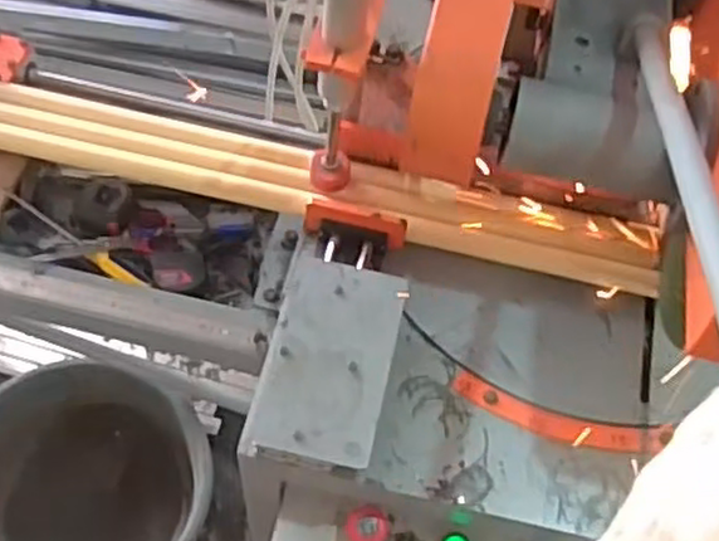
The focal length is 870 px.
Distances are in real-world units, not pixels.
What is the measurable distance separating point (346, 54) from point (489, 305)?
312 millimetres

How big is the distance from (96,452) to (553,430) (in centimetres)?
89.5

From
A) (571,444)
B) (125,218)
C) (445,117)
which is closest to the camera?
(445,117)

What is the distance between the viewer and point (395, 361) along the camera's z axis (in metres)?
0.860

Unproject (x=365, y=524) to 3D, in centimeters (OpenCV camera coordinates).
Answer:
(0.6, 24.6, 83.8)

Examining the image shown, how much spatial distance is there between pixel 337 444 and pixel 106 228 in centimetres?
41.9

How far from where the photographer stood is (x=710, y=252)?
18.27 inches

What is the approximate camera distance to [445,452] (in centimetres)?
81.3

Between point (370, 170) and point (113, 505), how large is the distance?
0.817 meters

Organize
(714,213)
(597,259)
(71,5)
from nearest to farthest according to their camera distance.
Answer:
(714,213), (597,259), (71,5)

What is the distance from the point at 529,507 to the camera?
2.584ft

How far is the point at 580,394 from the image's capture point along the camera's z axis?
0.849 metres

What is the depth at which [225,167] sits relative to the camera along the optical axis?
0.963 m

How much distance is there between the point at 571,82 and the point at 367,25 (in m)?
0.185

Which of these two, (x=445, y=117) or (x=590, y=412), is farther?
(x=590, y=412)

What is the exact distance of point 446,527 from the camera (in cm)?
85.5

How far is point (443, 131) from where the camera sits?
2.428 feet

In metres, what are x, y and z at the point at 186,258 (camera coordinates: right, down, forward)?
(-0.203, -0.014, 1.028)

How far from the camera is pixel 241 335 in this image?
3.067ft

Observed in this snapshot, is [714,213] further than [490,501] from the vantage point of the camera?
No

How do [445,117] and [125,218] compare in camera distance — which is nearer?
[445,117]

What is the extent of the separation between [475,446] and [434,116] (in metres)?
0.311

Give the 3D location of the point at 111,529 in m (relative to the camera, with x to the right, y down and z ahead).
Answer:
(-0.409, 0.428, 1.434)
